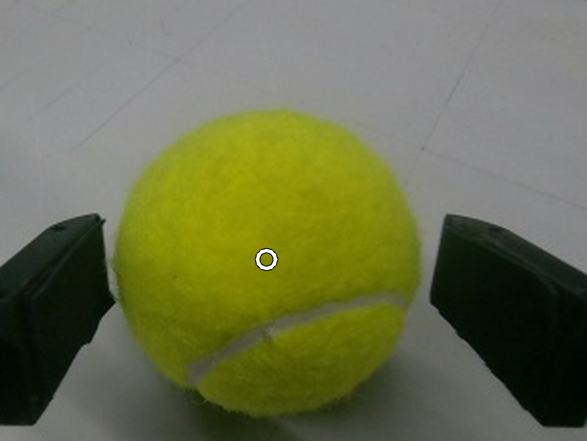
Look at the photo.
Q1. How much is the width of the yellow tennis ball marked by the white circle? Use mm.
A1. About 58 millimeters.

